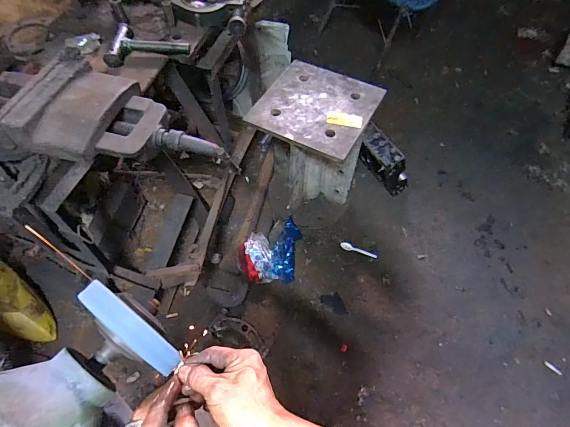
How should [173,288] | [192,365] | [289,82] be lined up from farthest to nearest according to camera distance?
[173,288] → [289,82] → [192,365]

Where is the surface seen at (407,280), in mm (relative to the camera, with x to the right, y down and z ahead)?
(471, 258, 1386)

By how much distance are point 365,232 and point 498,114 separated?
1.047 m

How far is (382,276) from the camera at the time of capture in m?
1.420

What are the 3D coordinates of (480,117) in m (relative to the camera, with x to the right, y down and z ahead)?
(1.038, -0.510, 1.916)

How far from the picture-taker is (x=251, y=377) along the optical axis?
0.365 metres

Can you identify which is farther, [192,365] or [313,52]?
[313,52]

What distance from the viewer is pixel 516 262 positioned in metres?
1.444

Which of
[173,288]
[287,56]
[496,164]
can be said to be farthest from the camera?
[287,56]

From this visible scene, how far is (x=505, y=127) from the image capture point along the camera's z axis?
1.846m

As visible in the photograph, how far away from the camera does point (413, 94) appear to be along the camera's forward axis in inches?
77.44

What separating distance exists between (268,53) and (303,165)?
3.202 ft

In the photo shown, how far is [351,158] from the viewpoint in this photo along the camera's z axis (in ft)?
4.340

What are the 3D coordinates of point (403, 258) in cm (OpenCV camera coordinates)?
(47.5, 18.0, 144.5)

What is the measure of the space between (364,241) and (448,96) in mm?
1196

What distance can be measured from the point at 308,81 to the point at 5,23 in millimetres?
1312

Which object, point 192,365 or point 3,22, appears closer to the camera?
point 192,365

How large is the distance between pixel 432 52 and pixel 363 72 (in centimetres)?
48.2

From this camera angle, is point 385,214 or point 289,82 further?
point 385,214

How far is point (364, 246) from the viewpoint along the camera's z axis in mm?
1495

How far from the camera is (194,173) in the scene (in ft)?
5.486

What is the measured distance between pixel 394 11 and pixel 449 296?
1.338 m

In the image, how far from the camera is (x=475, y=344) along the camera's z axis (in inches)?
50.78
